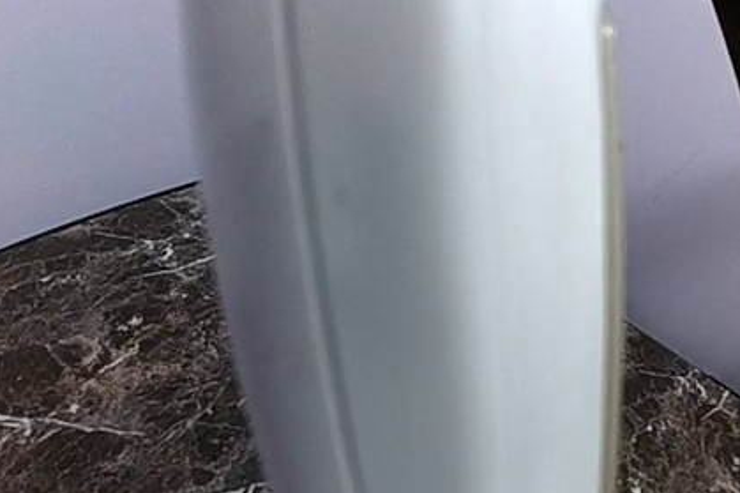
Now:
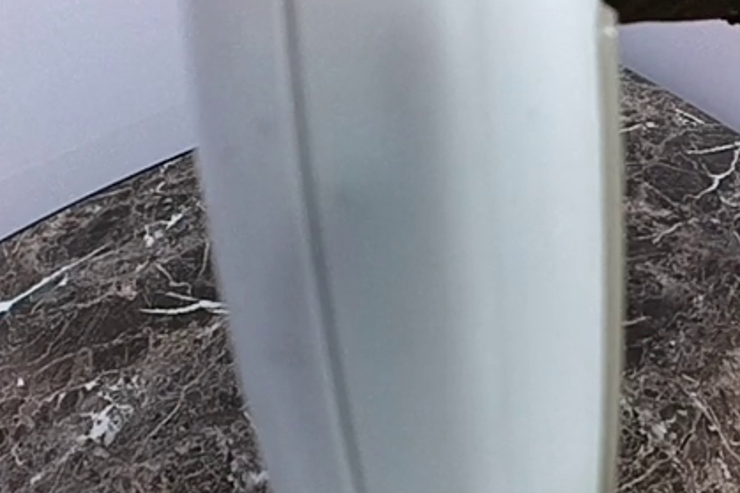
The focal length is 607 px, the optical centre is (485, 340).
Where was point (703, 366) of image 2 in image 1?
hidden
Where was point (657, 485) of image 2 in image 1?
out of view
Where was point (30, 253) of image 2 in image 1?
out of view
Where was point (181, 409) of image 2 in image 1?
out of view
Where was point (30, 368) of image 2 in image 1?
out of view
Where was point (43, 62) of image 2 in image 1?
out of view
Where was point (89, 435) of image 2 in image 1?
out of view
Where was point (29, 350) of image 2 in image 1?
out of view
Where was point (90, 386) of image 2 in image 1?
out of view
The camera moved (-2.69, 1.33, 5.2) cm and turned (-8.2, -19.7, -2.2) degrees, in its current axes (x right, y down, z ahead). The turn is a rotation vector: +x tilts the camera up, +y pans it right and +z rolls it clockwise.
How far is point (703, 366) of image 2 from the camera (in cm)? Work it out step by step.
Same point in image 1: hidden, so can't triangulate
Depth ≈ 41.1 cm
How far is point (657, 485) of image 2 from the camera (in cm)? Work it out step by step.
Same point in image 1: out of view, so can't triangulate
Depth ≈ 34.7 cm
